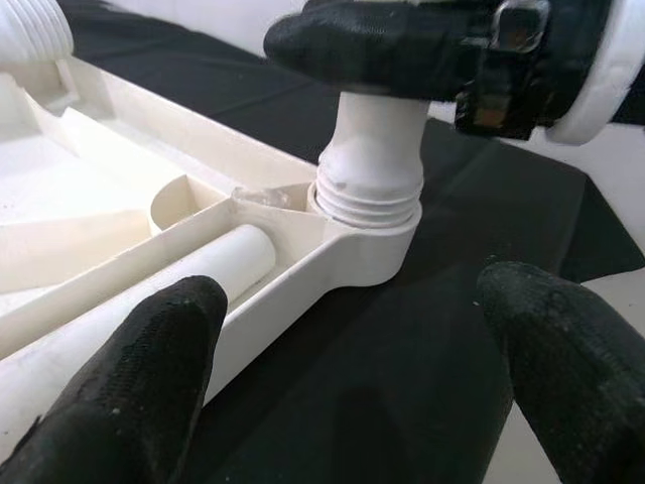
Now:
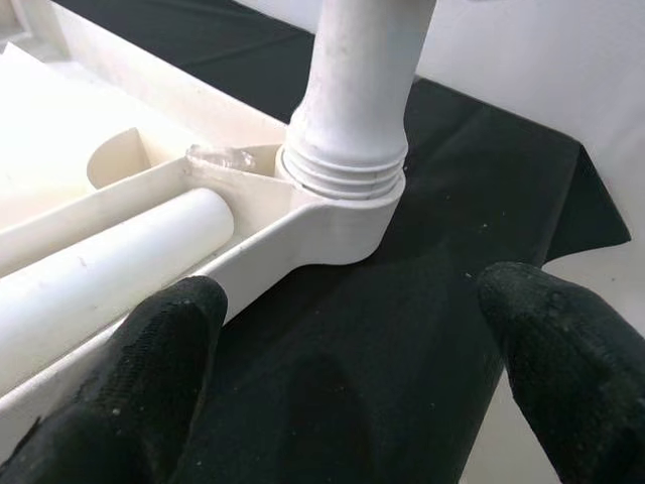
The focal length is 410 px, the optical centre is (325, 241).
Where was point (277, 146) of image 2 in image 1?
[308, 184]
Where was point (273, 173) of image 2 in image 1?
[306, 209]
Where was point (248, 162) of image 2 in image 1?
[285, 200]
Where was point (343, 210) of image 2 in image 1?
[369, 238]
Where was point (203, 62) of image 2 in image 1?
[231, 111]
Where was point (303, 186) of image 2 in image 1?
[334, 218]
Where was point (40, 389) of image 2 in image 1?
hidden
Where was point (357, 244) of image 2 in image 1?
[381, 268]
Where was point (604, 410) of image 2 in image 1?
on the gripper
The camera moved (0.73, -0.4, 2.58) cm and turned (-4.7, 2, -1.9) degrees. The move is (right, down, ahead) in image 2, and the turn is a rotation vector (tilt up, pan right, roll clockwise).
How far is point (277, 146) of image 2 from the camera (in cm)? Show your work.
In image 1: (308, 184)
Lens distortion: small
With the camera's turn undone = (308, 184) rotated by (4.7, -2, 1.9) degrees = (296, 148)
Disparity in x = 296 - 277 = 19 px
Pixels from centre = 296 - 325 = -29 px
Depth = (focal length · move right - pixels from centre · move ahead) / disparity = (410 · 0.73 - (-29) · 2.58) / 19 = (299.3 - (-74.82)) / 19 = 374.12 / 19 = 19.7 cm
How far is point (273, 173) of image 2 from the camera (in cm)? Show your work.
In image 1: (306, 209)
Lens distortion: small
With the camera's turn undone = (306, 209) rotated by (4.7, -2, 1.9) degrees = (293, 174)
Disparity in x = 293 - 273 = 20 px
Pixels from centre = 293 - 325 = -32 px
Depth = (focal length · move right - pixels from centre · move ahead) / disparity = (410 · 0.73 - (-32) · 2.58) / 20 = (299.3 - (-82.56)) / 20 = 381.86 / 20 = 19.1 cm
